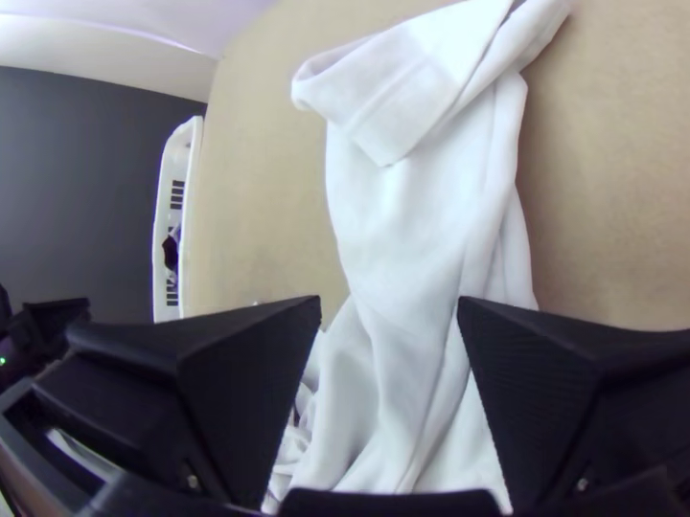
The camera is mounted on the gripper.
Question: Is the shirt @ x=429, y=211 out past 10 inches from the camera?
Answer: No

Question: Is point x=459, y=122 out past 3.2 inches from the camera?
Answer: Yes

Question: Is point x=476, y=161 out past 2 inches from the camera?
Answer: Yes

